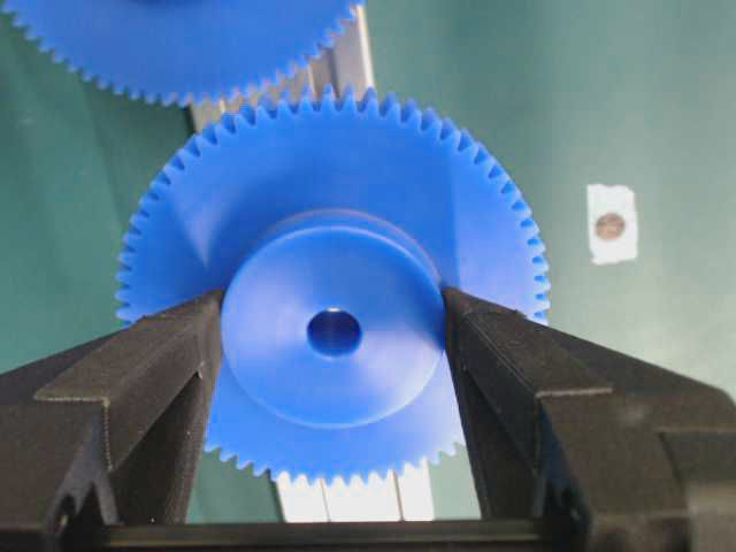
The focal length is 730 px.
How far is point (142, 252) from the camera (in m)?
0.163
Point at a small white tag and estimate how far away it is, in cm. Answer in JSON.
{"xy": [612, 209], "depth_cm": 28.4}
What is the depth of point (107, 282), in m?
0.303
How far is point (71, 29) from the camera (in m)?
0.217
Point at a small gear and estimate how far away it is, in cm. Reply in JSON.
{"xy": [349, 247], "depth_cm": 14.0}
